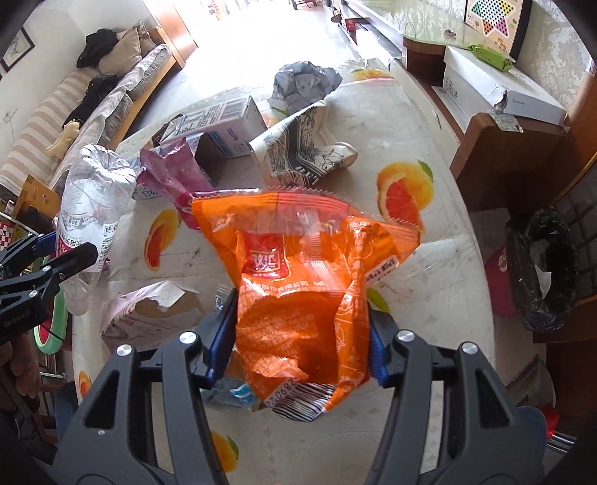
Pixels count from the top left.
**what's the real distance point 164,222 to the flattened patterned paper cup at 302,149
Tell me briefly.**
170 mm

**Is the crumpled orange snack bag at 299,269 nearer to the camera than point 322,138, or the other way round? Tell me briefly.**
The crumpled orange snack bag at 299,269, I think.

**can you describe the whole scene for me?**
a gripper is holding a crumpled orange snack bag over a light table printed with citrus fruit. the table is littered with trash, including a clear plastic bottle, torn boxes, a flattened patterned cup and crumpled wrappers. around it there's a striped couch with cushions, a wooden cabinet with a white box on it, and a bin with a black liner.

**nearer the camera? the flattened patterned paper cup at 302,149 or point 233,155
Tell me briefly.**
The nearer one is the flattened patterned paper cup at 302,149.

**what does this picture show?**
a gripper holding up an orange snack bag above a table covered in empty packaging and other trash in a home.

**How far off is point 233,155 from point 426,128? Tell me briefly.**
Close to 207 mm.

